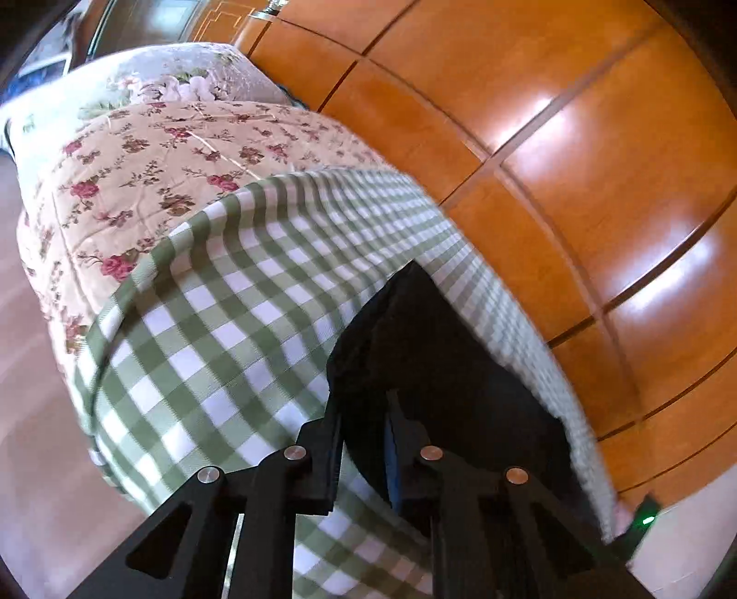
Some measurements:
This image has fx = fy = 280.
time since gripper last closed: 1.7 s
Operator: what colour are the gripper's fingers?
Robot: black
Operator: Please tell me whether the point near column 442, row 360 or the spot at pixel column 592, row 277 is farther from the camera.
Robot: the spot at pixel column 592, row 277
Operator: The spot at pixel column 464, row 384 closer than 9.5cm to the lens? Yes or no?
Robot: no
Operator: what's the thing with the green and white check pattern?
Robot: a checked bed cover
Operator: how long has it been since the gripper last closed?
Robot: it's been 1.7 seconds since the gripper last closed.
Operator: depth from camera for the checked sheet near column 240, row 314
Round it.
Robot: ~15cm
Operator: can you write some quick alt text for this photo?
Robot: a gripper reaches over some dark fabric lying on a bed next to a shiny panelled surface.
